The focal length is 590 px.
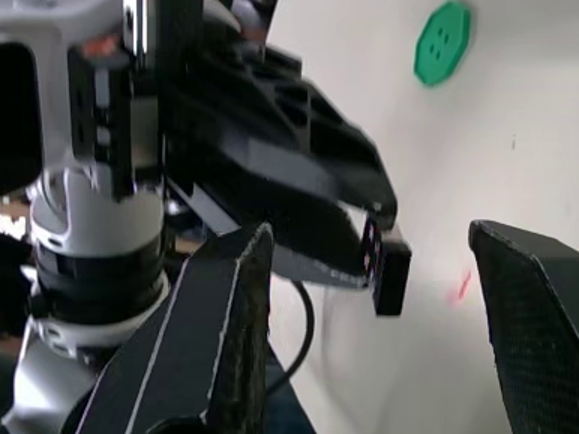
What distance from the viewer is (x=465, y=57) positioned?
0.308 m

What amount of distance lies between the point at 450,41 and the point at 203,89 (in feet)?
0.695

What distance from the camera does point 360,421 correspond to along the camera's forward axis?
32.8cm

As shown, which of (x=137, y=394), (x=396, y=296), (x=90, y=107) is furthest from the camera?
(x=90, y=107)

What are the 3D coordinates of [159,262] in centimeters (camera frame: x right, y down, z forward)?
(-6.3, 2.2, 29.5)

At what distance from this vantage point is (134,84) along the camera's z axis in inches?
5.86

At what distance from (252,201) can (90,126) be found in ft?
0.160

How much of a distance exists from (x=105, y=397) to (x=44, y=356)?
0.271 metres

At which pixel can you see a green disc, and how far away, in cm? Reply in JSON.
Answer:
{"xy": [441, 42], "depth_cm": 32.4}

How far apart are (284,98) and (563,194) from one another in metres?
0.147

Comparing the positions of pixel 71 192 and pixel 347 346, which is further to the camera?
pixel 347 346

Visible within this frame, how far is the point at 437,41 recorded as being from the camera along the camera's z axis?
1.083 feet

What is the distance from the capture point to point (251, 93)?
0.132m

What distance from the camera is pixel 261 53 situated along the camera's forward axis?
0.159 m

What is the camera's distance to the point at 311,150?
11.2 centimetres

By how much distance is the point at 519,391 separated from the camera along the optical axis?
0.257 ft

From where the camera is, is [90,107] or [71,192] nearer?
[90,107]

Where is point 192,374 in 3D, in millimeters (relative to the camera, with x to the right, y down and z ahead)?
(-10, 16, 62)
